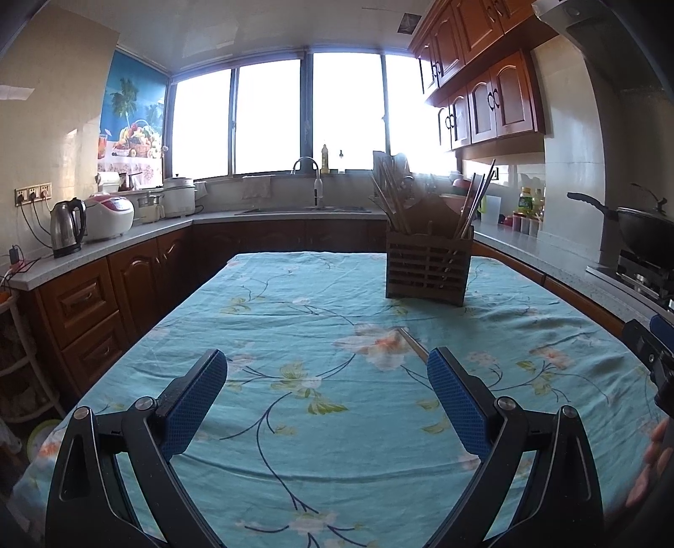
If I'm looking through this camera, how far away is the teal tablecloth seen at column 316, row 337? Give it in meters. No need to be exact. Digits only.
0.33
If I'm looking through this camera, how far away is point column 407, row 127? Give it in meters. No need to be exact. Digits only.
1.83
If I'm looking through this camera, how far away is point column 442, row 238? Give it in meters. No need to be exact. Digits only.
0.38
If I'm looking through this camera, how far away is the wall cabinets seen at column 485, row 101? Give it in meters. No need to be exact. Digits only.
0.96
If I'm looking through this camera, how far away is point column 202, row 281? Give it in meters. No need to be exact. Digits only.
1.52
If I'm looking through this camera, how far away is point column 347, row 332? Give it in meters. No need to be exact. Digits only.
0.33
